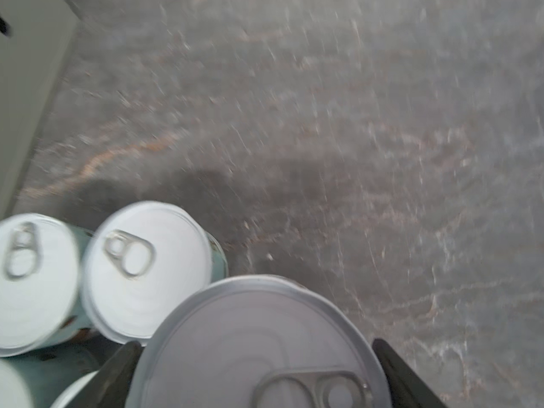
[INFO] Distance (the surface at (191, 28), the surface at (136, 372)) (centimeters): 30.0
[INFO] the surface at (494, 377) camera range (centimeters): 20.0
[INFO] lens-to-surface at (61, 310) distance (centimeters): 15.4
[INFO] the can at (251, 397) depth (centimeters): 7.9
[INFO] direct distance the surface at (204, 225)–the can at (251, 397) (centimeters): 16.2
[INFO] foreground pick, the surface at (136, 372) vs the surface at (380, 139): surface at (136, 372)
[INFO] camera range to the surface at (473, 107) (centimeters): 25.7
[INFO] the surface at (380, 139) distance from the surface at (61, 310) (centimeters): 25.4
